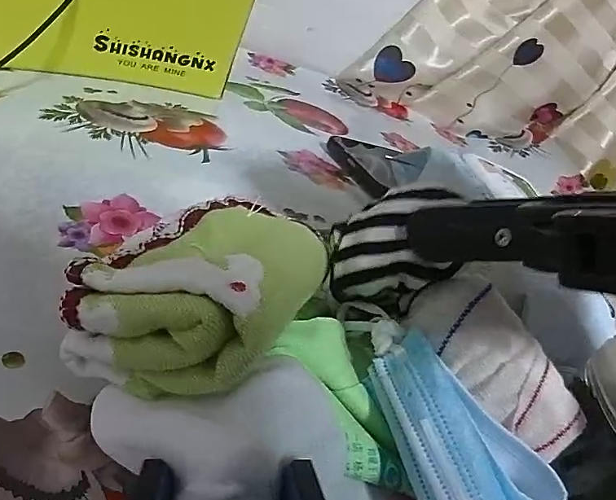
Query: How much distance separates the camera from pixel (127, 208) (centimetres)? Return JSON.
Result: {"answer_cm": 22.4}
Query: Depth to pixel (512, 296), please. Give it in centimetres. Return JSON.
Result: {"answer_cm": 20.8}
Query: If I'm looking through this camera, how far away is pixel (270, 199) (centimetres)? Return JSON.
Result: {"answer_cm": 28.2}
